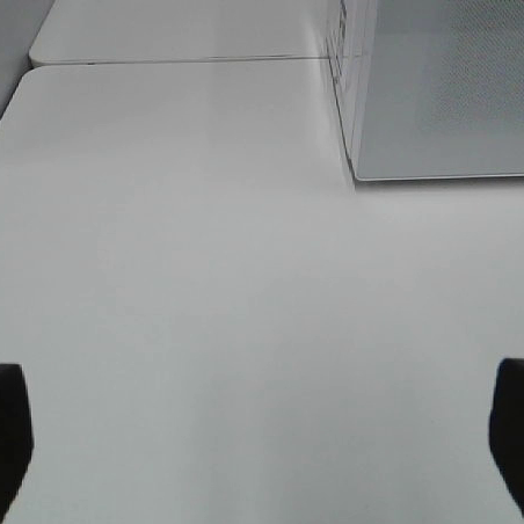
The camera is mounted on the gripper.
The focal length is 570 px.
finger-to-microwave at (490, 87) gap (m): 0.391
